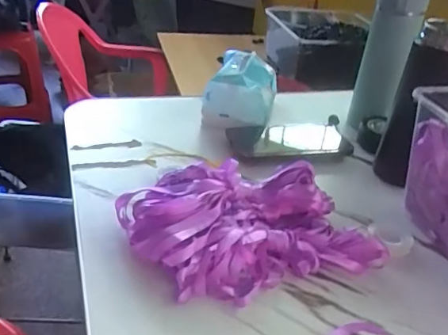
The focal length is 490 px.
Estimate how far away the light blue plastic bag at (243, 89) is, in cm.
74.9
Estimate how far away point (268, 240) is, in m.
0.47
